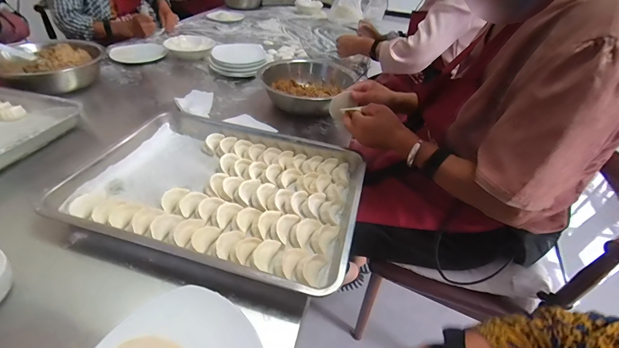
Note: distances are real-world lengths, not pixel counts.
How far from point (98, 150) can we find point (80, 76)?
0.877 ft

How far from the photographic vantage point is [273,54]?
122.1cm

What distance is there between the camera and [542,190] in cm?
40.2

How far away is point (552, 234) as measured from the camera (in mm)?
540

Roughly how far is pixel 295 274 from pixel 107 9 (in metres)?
1.424

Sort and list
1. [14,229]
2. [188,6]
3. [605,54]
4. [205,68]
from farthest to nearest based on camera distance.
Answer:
[188,6]
[205,68]
[14,229]
[605,54]

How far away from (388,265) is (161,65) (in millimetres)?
1010

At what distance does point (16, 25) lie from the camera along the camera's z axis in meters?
0.974

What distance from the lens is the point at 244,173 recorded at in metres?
0.597

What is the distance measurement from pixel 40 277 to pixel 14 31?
2.858ft

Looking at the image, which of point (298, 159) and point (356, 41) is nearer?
point (298, 159)

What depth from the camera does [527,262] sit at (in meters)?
0.600

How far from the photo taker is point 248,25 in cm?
162.2

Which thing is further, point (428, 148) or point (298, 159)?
point (298, 159)

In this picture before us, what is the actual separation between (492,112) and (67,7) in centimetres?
149.0

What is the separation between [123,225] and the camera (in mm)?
467

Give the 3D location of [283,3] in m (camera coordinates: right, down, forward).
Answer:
(-0.179, -1.191, 2.054)

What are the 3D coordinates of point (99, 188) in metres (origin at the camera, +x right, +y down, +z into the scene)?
(-0.384, 0.026, 0.536)

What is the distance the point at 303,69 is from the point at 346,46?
0.295 metres

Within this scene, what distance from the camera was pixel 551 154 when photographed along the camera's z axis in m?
0.376

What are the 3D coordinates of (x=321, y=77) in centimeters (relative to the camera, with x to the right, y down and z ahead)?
(3.8, -31.6, 95.9)

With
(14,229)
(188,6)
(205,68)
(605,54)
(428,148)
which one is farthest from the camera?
(188,6)

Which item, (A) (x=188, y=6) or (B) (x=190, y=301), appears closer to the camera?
(B) (x=190, y=301)
